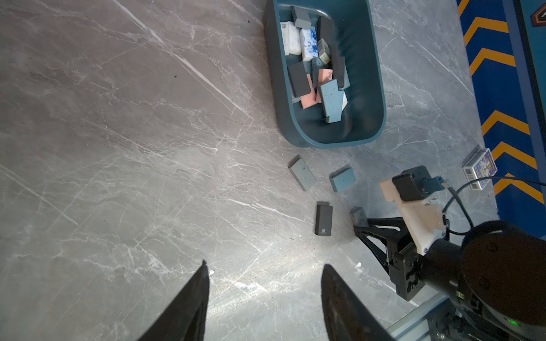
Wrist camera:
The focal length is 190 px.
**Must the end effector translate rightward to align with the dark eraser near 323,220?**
Yes

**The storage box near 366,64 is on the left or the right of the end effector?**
Right, I think.

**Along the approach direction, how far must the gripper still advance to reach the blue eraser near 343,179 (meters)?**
I'd say 0.216 m.

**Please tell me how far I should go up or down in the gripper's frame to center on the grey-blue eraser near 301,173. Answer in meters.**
It's 0.053 m down.

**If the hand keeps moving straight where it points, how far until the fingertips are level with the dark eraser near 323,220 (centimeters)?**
17.2 cm from the fingertips.

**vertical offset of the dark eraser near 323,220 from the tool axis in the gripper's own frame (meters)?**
You'd move 0.119 m down.

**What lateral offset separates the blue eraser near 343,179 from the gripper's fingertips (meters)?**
From here, 0.128 m to the right.

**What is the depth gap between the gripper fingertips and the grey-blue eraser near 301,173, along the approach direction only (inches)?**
Something like 7.8 in.

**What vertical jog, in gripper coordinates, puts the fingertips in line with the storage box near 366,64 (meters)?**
Move the gripper 0.087 m up.

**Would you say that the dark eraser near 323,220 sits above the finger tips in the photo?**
Yes.

